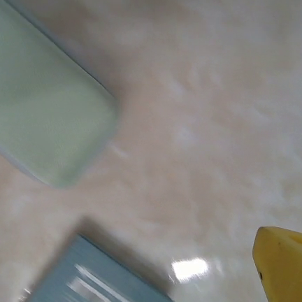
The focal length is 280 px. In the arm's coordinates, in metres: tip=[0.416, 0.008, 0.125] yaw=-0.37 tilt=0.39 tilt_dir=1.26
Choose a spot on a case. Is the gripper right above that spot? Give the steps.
Case: at (3, 71)
Where the gripper would land: (124, 175)
Offset right in the image ≈ -0.071 m
Offset up in the image ≈ 0.070 m
Image right, in the arm's axes = (cos(yaw), sin(yaw)) = (cos(-0.37), sin(-0.37)) = (0.932, -0.362)
Image up, in the arm's axes = (-sin(yaw), cos(yaw)) = (0.362, 0.932)
Move = offset right * image right + offset up * image up = -0.071 * (0.932, -0.362) + 0.070 * (0.362, 0.932) = (-0.041, 0.091) m
Goal = tip + move = (0.416, 0.008) + (-0.041, 0.091) = (0.375, 0.099) m
Length of the move = sqrt((-0.041)^2 + 0.091^2) = 0.100 m
Lined up (within 0.02 m)? 0.100 >= 0.02, so no
